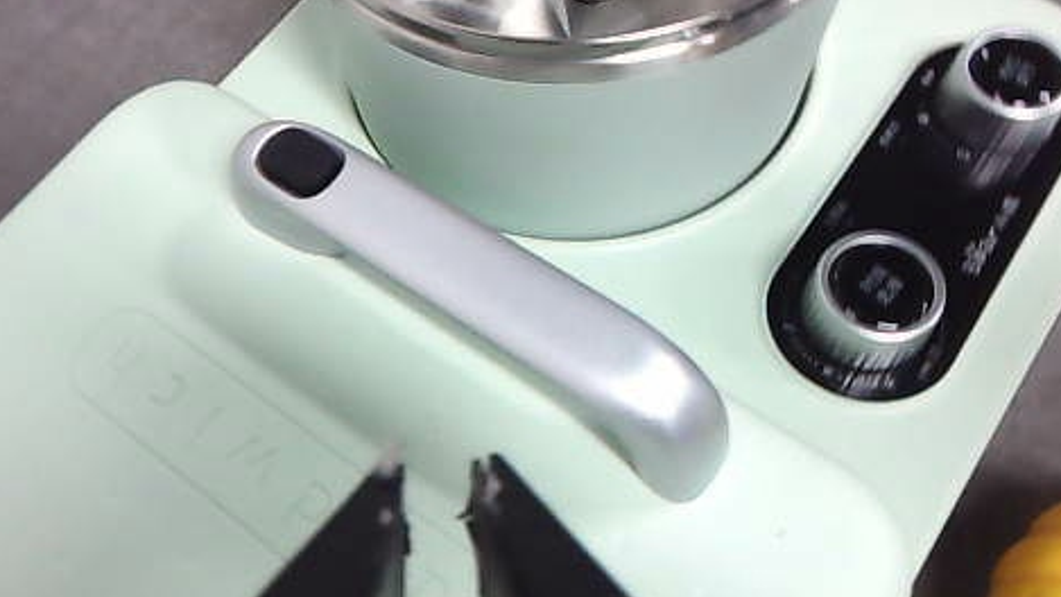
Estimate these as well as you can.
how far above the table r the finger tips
21.5 cm
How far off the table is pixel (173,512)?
9.0 cm
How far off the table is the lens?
33.7 cm
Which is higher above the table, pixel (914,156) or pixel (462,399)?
Pixel (462,399)
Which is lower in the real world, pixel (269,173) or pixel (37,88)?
Pixel (37,88)
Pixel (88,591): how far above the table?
8.9 cm
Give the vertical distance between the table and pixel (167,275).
9.0 cm
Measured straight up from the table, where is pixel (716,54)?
13.4 cm
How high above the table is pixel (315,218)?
12.5 cm
